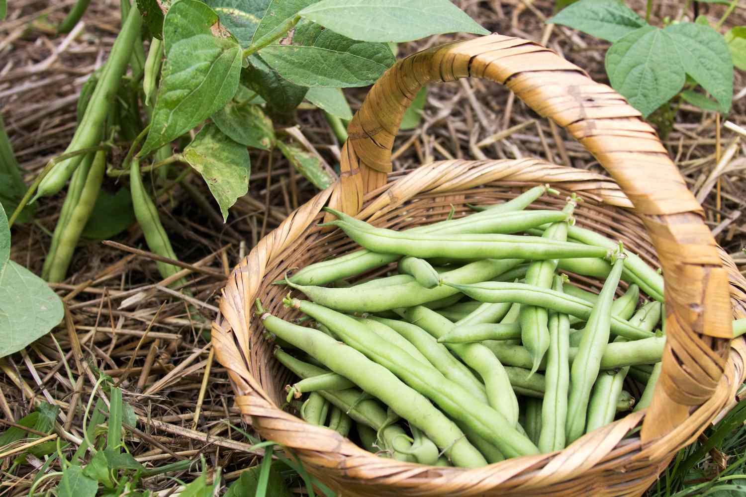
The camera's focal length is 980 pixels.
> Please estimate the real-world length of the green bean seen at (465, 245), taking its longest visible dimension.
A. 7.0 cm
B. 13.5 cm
B.
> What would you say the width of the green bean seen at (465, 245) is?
1.1 cm
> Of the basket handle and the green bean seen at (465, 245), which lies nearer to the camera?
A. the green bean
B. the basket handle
B.
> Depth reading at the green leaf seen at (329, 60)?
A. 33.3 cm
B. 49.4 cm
B.
